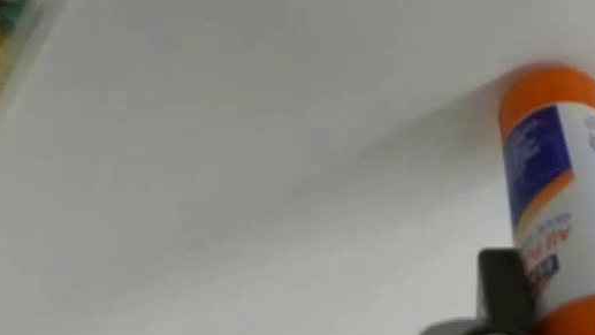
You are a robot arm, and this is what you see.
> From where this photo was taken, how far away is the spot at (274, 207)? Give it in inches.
9.6 inches
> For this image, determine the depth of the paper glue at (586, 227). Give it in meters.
0.152 meters
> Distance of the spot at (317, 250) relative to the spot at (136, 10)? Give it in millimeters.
85 millimeters
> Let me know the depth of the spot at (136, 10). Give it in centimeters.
21.3 centimeters
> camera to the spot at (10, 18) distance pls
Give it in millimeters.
197 millimeters
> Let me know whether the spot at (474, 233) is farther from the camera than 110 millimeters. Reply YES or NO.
YES
